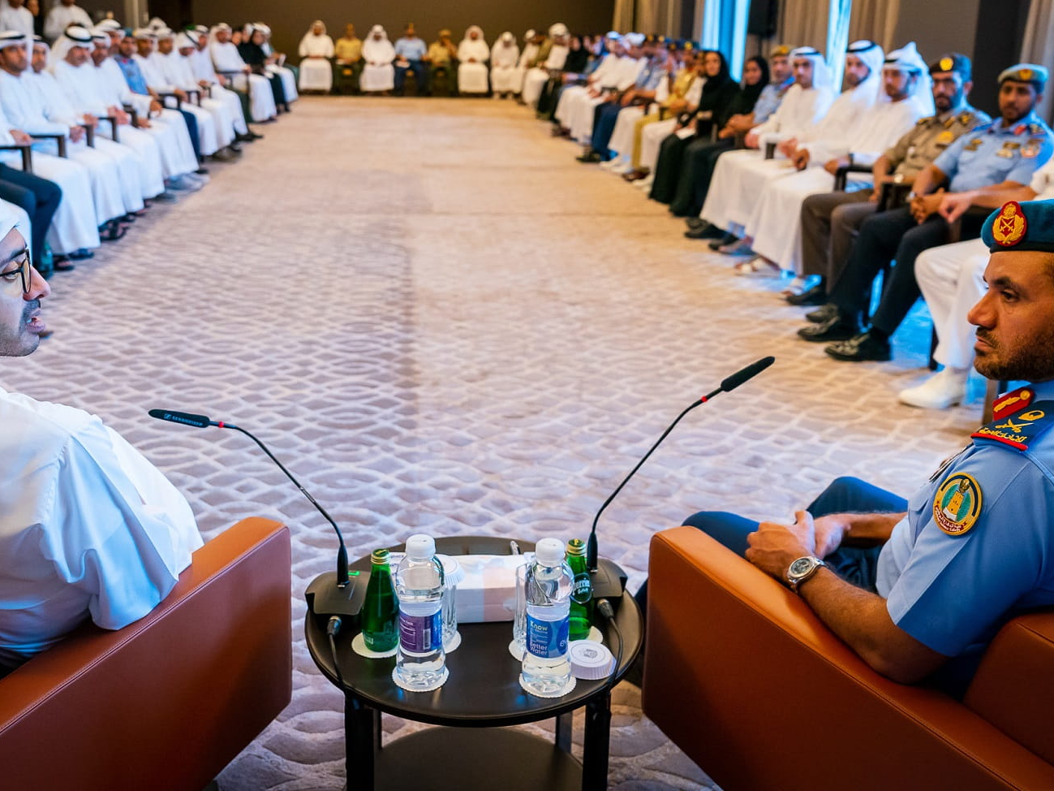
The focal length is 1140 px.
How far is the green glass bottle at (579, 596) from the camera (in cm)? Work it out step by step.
Edge pixels: (577, 538), (582, 639)
Real size ≈ 15.2 cm
Size in pixels = √((582 − 577)² + (639 − 538)²) = 101 px
Distance from the camera = focal length × real size ÷ size in pixels = 1140 × 15.2 ÷ 101 = 171.6 cm
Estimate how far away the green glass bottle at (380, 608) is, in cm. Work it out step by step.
Edge pixels: (380, 549), (380, 654)
Real size ≈ 15.0 cm
Size in pixels = 654 − 549 = 105 px
Distance from the camera = focal length × real size ÷ size in pixels = 1140 × 15.0 ÷ 105 = 162.9 cm
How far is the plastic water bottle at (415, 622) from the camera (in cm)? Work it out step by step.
Edge pixels: (417, 535), (420, 691)
Real size ≈ 21.6 cm
Size in pixels = √((420 − 417)² + (691 − 535)²) = 156 px
Distance from the camera = focal length × real size ÷ size in pixels = 1140 × 21.6 ÷ 156 = 157.8 cm
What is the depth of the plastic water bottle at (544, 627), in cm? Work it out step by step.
Edge pixels: (548, 538), (547, 697)
Real size ≈ 22.0 cm
Size in pixels = √((548 − 547)² + (697 − 538)²) = 159 px
Distance from the camera = focal length × real size ÷ size in pixels = 1140 × 22.0 ÷ 159 = 157.7 cm
